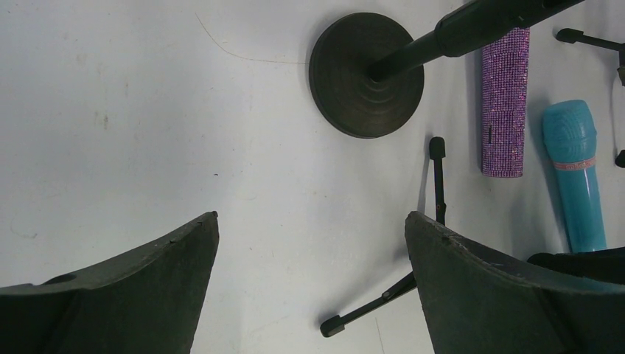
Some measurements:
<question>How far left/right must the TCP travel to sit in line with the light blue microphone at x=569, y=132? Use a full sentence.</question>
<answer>The off-center distance of the light blue microphone at x=569, y=132 from the gripper centerline is 27.0 cm to the right.</answer>
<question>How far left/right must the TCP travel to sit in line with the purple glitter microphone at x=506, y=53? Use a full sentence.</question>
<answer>The off-center distance of the purple glitter microphone at x=506, y=53 from the gripper centerline is 18.5 cm to the right.</answer>
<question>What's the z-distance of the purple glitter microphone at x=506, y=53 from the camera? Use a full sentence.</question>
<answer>The photo places the purple glitter microphone at x=506, y=53 at a depth of 30.0 cm.</answer>
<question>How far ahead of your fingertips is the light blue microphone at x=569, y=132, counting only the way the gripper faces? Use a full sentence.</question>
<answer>The fingertips would draw even with the light blue microphone at x=569, y=132 after a forward move of 16.7 cm.</answer>
